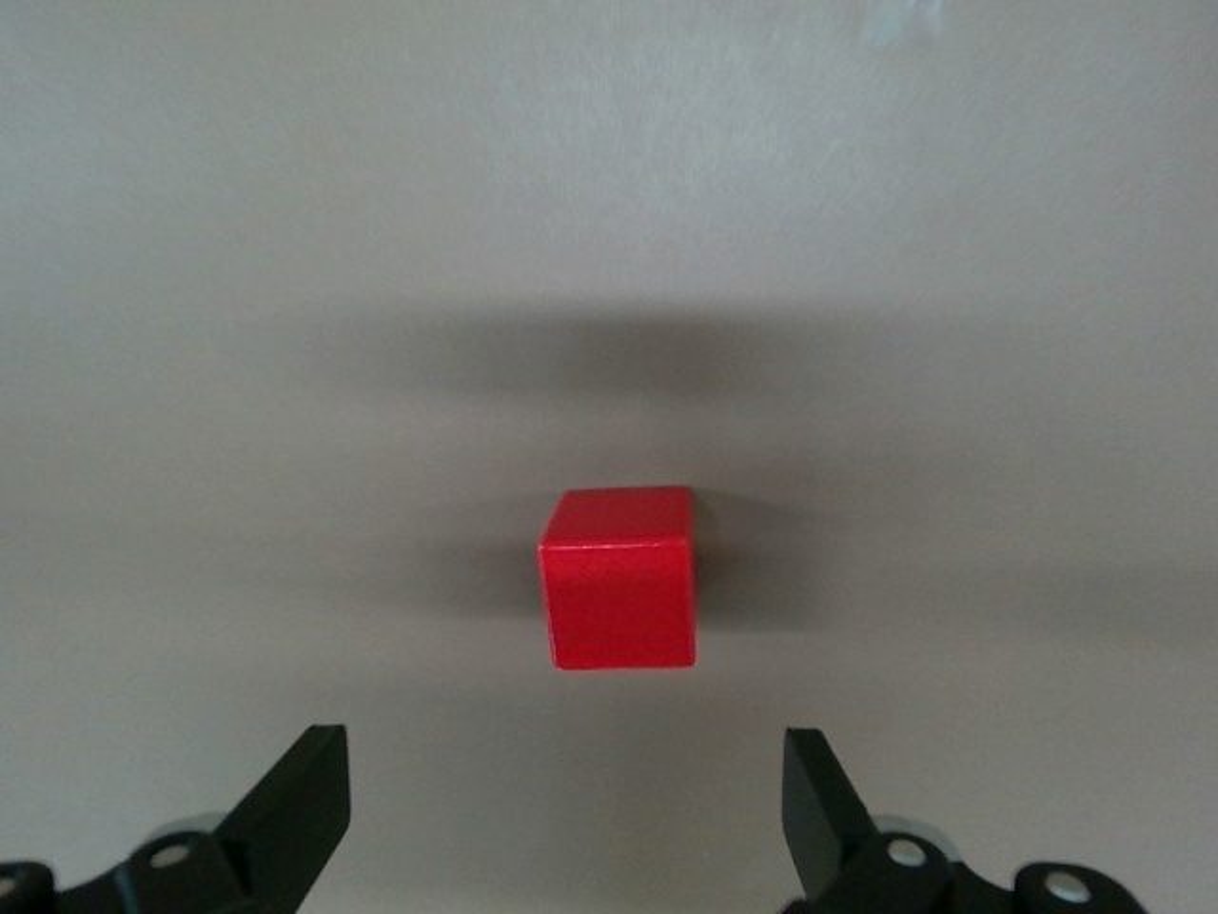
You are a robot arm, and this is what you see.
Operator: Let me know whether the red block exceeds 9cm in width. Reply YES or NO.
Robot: NO.
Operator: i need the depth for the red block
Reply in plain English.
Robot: 24.0cm or so.
